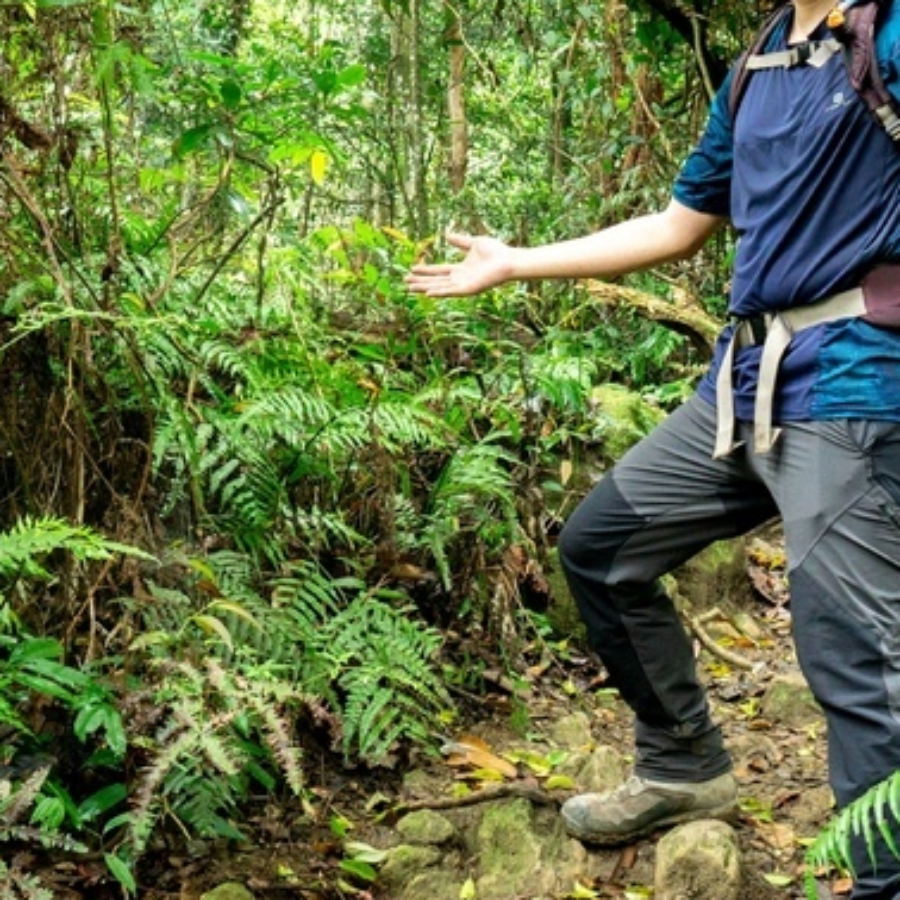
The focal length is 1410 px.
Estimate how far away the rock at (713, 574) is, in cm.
559.4
